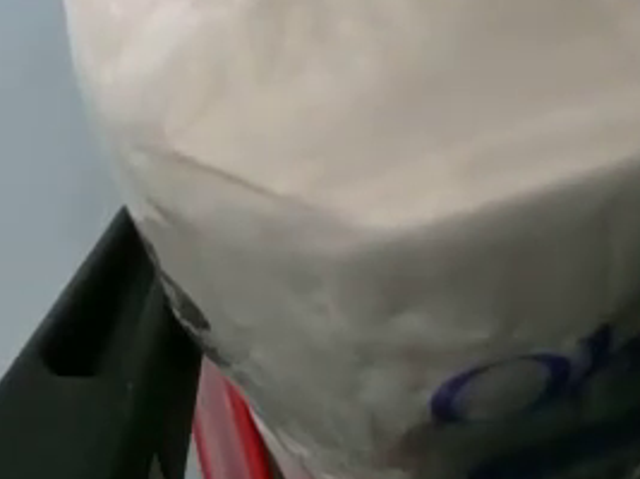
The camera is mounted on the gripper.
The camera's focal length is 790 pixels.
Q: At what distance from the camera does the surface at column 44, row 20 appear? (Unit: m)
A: 1.621 m
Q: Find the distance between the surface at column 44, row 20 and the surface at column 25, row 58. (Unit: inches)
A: 4.3 in
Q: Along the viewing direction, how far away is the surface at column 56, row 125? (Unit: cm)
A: 147.5 cm
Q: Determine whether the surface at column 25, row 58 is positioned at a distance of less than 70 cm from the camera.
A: no
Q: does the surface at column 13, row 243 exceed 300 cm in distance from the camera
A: no
